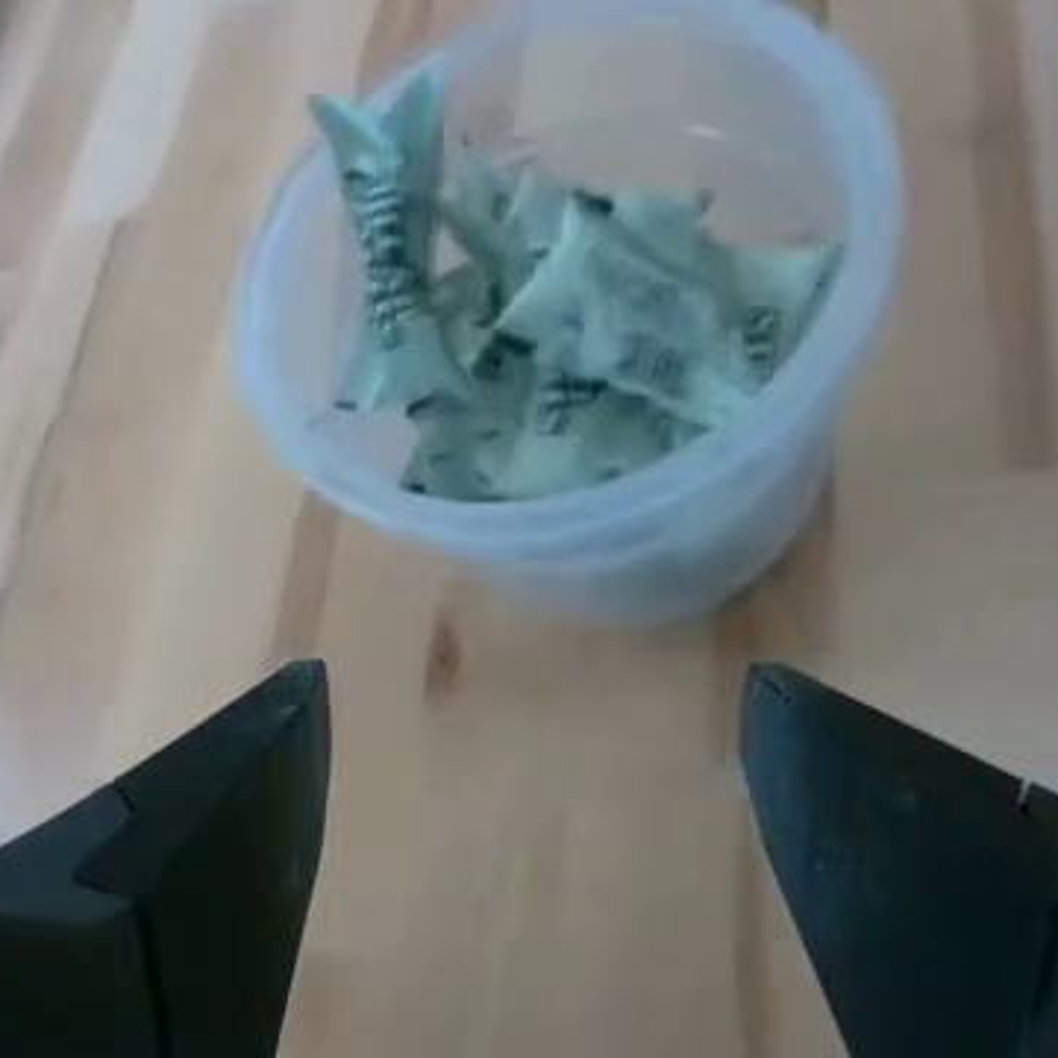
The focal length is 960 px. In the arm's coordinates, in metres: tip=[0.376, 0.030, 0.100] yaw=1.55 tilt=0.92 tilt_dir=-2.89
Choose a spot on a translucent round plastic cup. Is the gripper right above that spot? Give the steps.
Translucent round plastic cup: at (642, 92)
Going straight down, the gripper lands at: (663, 862)
Gap right in the picture ~ 0.022 m (measured in the arm's xy plane; from this camera angle, the point appears left of the landing spot)
Gap up in the picture ~ 0.113 m
Picture right, in the arm's axes = (cos(yaw), sin(yaw)) = (cos(1.55), sin(1.55)) = (0.021, 1.000)
Picture up, in the arm's axes = (-sin(yaw), cos(yaw)) = (-1.000, 0.021)
Move = gap right * picture right + gap up * picture up = 0.022 * (0.021, 1.000) + 0.113 * (-1.000, 0.021) = (-0.113, 0.024) m
New position = tip + move = (0.376, 0.030) + (-0.113, 0.024) = (0.263, 0.054) m
Length of the move = sqrt((-0.113)**2 + 0.024**2) = 0.116 m
Lined up (within 0.02 m)? 0.116 >= 0.02, so no
